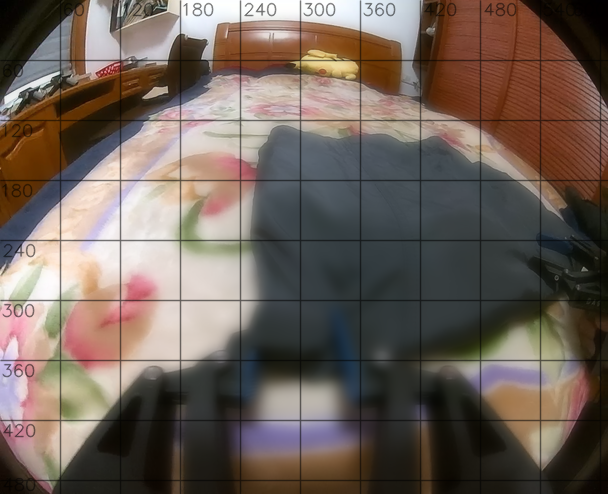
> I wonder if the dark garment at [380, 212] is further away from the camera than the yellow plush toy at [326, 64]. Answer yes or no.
no
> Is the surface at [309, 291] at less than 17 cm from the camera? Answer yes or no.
yes
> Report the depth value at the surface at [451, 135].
Maybe 64.2 cm.
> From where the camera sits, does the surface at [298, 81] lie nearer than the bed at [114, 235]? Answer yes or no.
no
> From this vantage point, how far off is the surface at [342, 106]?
Looks like 69.5 cm.
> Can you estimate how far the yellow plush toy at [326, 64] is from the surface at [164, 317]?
About 165.5 cm apart.
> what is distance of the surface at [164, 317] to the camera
That's 11.7 cm.
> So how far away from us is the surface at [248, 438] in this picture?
I'd say 7.4 cm.
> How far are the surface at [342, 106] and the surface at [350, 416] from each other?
My estimate is 85.5 cm.
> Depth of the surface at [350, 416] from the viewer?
Estimated at 8.8 cm.
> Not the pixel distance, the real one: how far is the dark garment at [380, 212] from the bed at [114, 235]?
Estimated: 22.8 cm.
